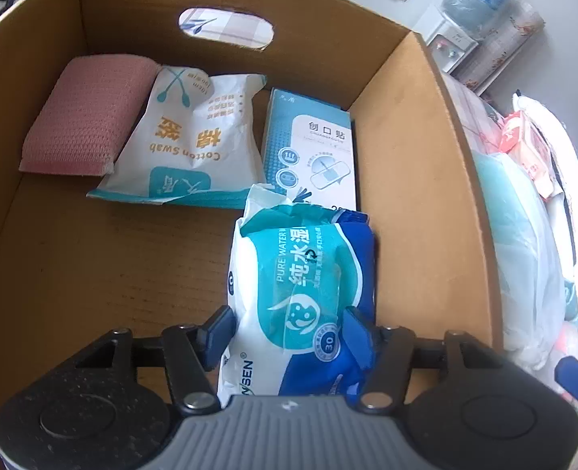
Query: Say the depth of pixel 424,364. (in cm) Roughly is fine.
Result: 9 cm
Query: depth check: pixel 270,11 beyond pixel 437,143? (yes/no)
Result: yes
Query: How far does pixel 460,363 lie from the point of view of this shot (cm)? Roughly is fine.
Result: 7 cm
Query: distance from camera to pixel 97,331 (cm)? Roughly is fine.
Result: 15 cm
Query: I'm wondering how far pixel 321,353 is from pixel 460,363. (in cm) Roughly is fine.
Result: 8 cm
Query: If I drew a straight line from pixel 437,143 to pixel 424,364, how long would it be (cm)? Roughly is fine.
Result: 12 cm
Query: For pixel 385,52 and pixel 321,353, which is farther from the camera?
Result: pixel 385,52
